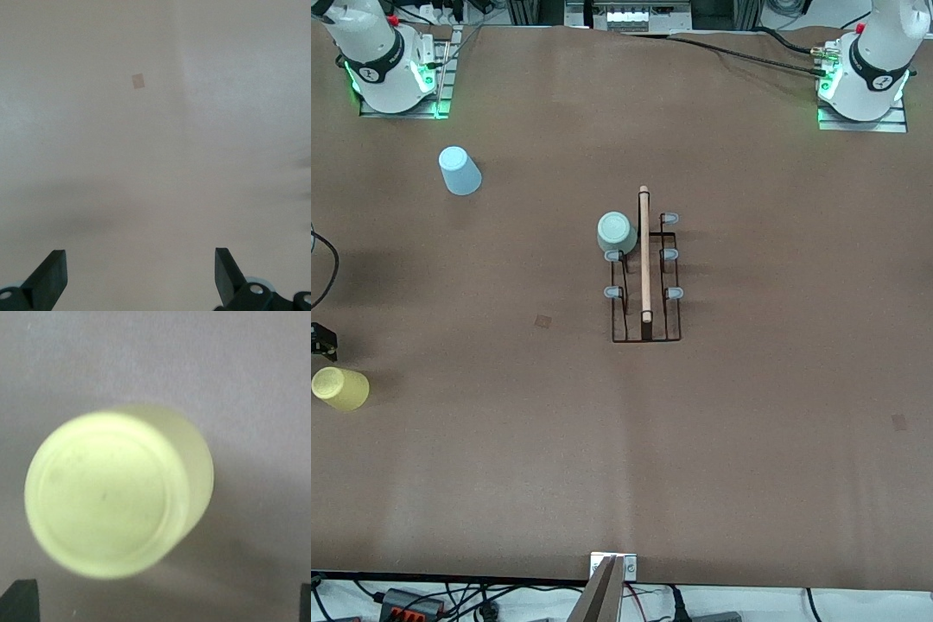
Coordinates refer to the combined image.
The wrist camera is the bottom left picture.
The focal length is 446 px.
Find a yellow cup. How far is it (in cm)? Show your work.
Position in the image: (117, 491)
Edge pixels: (59, 427), (176, 545)
Span in the image = sqrt((176 - 59)^2 + (545 - 427)^2) = 166 px
Physical span ≈ 5.5 cm
Distance from the camera = focal length * physical span / span in the image = 446 * 5.5 / 166 = 14.8 cm
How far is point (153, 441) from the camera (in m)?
0.144
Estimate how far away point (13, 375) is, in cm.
22.8
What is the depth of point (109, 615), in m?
0.226
